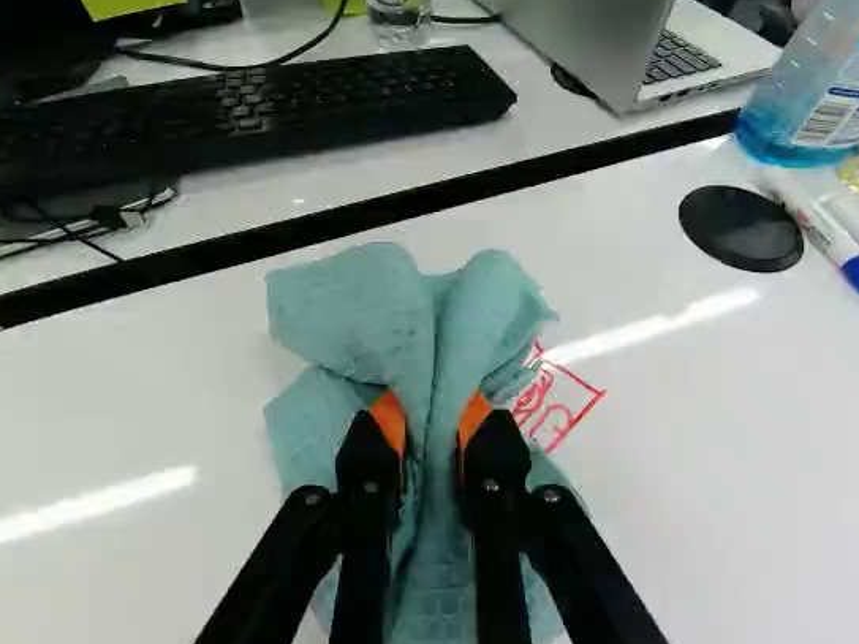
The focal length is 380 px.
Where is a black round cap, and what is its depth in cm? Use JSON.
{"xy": [741, 228], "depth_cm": 28.2}
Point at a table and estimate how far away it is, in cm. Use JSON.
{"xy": [102, 401], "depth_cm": 21.8}
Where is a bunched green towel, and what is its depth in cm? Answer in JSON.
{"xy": [386, 314], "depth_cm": 18.0}
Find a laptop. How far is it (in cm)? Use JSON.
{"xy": [576, 13], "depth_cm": 33.1}
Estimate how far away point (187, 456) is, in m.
0.204
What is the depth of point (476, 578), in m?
0.100
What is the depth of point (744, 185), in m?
0.308
